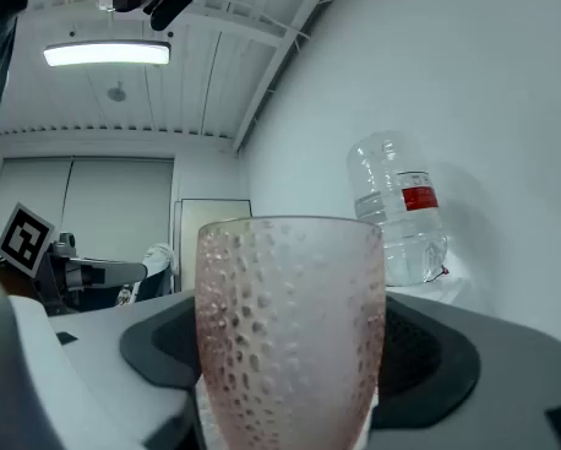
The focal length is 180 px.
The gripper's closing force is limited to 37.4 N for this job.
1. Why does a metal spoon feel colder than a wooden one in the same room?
Metal conducts heat away from your hand faster than wood does.
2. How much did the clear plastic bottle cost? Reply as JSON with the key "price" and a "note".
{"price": null, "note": "The photo doesn't show what the bottle cost."}
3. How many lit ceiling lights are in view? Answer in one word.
One
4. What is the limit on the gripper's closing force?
The closing force is limited to 37.4 N.
5. Estimate depth: the cup located at (289, 351). Reply in plain English.
Judging by eye, the cup located at (289, 351) is 6.1cm from the camera.
6. If you stretched a string from the surface at (167, 130) straight to the surface at (271, 117), how long would it be? Reply in plain English.
As the crow flies, the surface at (167, 130) to the surface at (271, 117) is 162.8cm.
7. Find the distance between the surface at (271, 117) and the camera. Reply in plain English.
From where the picture was taken, the surface at (271, 117) is about 182.6cm away.
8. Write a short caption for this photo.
Robot gripper view of an indoor workspace
9. Which has the lower depth value, the surface at (293, 125) or the surface at (437, 272)? Reply in plain English.
Between the surface at (293, 125) and the surface at (437, 272), the one that comes first in depth is the surface at (437, 272).
